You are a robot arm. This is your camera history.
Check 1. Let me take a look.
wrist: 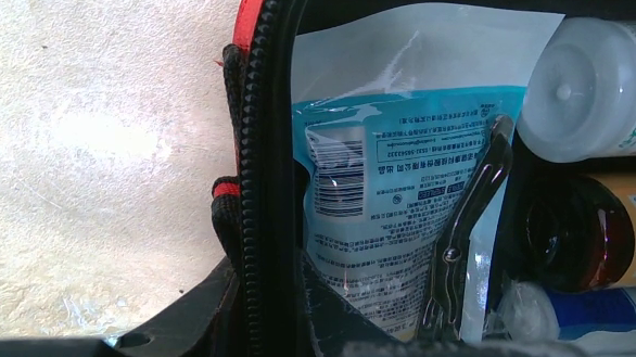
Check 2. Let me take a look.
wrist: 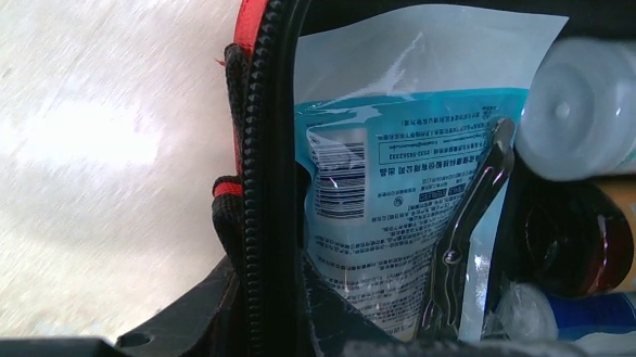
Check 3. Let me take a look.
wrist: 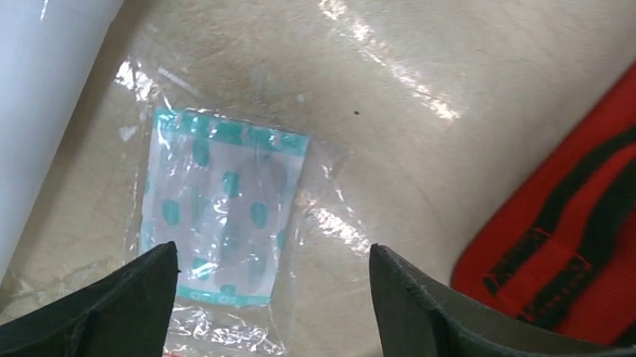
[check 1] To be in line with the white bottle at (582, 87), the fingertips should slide 10.5 centimetres right.
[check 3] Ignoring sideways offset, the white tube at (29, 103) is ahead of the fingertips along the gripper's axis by 3.1 centimetres.
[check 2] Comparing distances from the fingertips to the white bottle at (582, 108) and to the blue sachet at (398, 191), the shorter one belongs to the blue sachet.
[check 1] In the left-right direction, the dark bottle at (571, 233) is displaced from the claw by 11.0 centimetres right.
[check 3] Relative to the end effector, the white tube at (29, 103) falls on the left.
